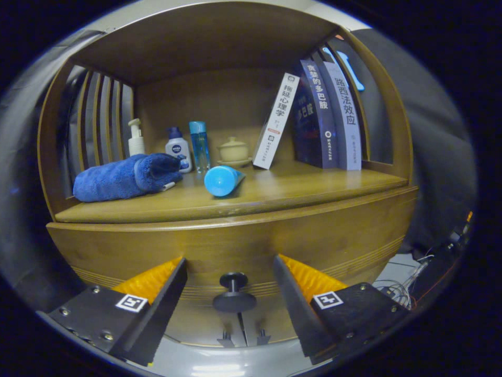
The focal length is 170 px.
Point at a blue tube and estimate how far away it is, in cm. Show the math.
Location: (221, 181)
Endpoints: (206, 171), (236, 189)
Apparent size = √((236 - 206)² + (189 - 171)²) = 35 px
Real size ≈ 3.6 cm
Depth = focal length · real size / apparent size = 170 · 3.6 / 35 = 17.5 cm
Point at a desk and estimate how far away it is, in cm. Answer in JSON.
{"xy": [311, 189], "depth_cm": 17.0}
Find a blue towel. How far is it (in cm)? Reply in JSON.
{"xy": [123, 178], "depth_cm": 19.9}
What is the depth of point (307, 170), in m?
0.274
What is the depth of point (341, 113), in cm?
21.8
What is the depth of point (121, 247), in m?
0.140
